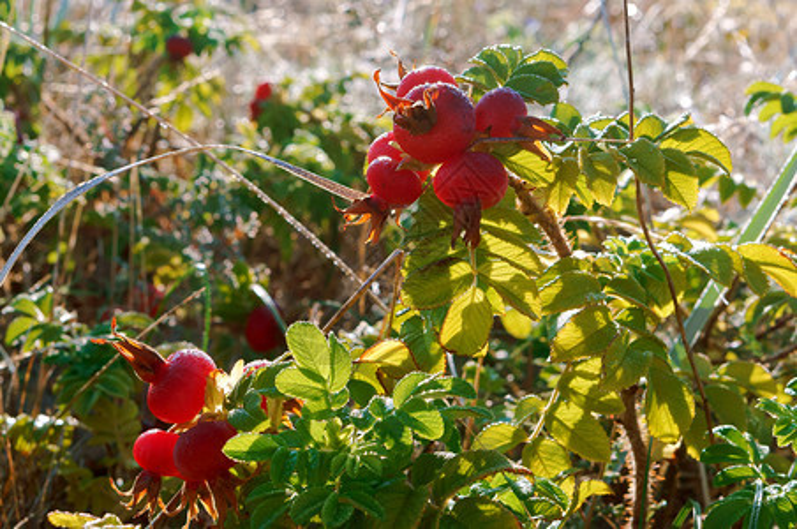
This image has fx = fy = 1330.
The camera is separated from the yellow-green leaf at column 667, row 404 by 17.7 inches.
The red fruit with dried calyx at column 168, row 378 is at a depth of 16.6 inches.
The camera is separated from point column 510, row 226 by 16.8 inches.
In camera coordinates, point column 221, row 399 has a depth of 17.0 inches.
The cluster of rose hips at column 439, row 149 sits 15.8 inches from the camera.
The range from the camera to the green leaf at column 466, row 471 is 15.5 inches.
